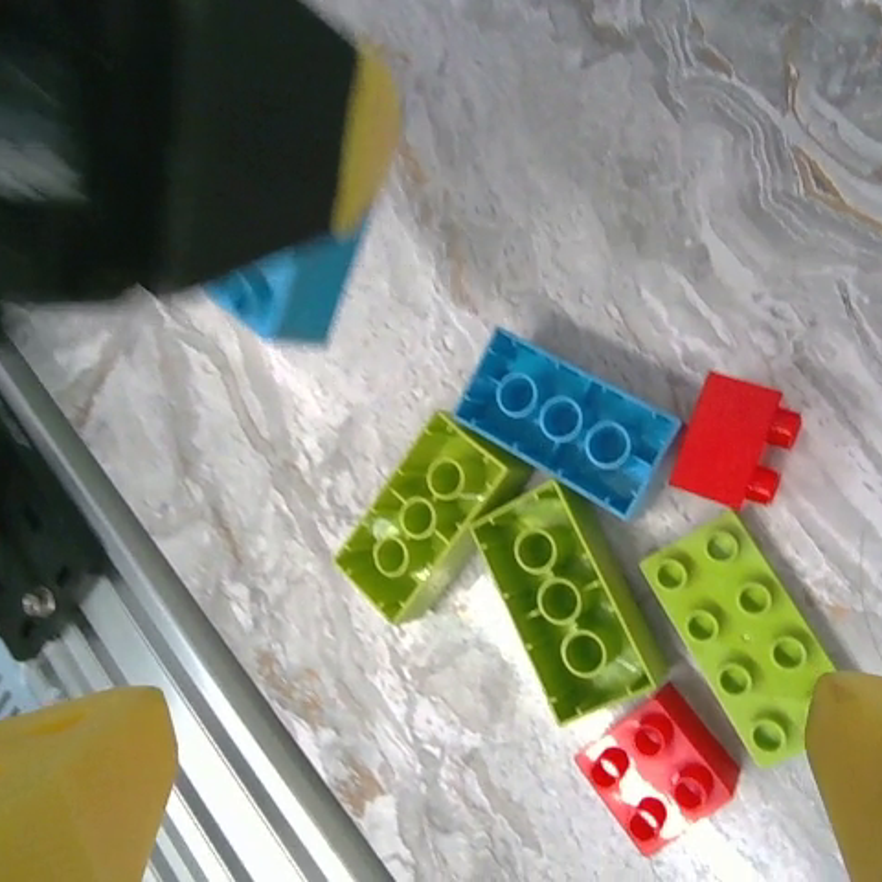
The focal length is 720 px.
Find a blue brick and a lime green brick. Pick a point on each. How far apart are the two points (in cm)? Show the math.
Blue brick: at (576, 427), depth ~ 21.1 cm
Lime green brick: at (746, 634), depth ~ 19.5 cm
Gap in the image plane ~ 7.3 cm
Depth gap = 21.1 - 19.5 = 1.6 cm
Total distance = sqrt(gap in the image plane**2 + depth gap**2) = sqrt(7.3**2 + 1.6**2) = 7.5 cm
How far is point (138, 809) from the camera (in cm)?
8.6
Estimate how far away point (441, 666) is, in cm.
24.5
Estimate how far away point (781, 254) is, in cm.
20.7
